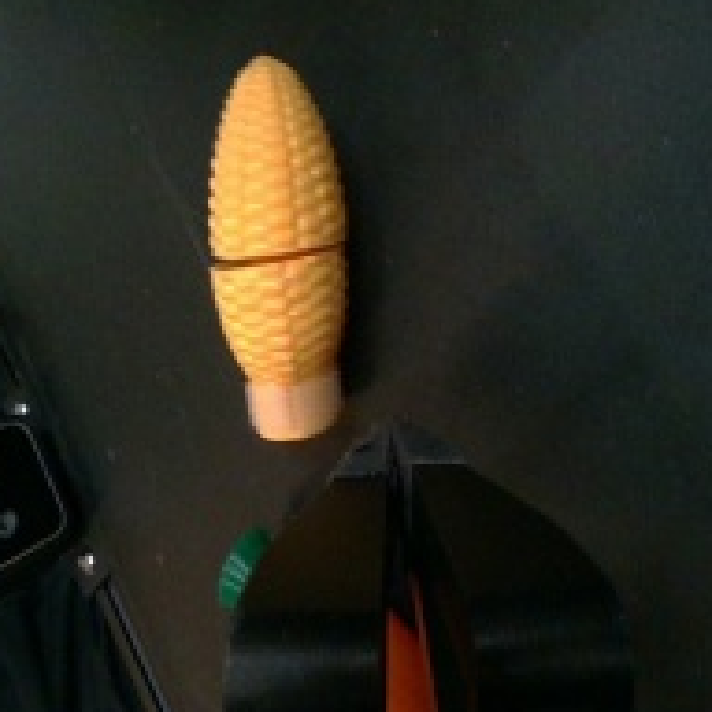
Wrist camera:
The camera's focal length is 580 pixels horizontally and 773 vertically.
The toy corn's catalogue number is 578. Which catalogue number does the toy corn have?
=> The toy corn's catalogue number is 578.
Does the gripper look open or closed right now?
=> Closed, or nearly so
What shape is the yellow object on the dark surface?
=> Long oval with a tapered tip
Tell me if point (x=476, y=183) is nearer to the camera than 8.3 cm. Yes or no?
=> No.
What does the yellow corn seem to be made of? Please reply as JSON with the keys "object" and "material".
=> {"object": "corn", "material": "plastic"}
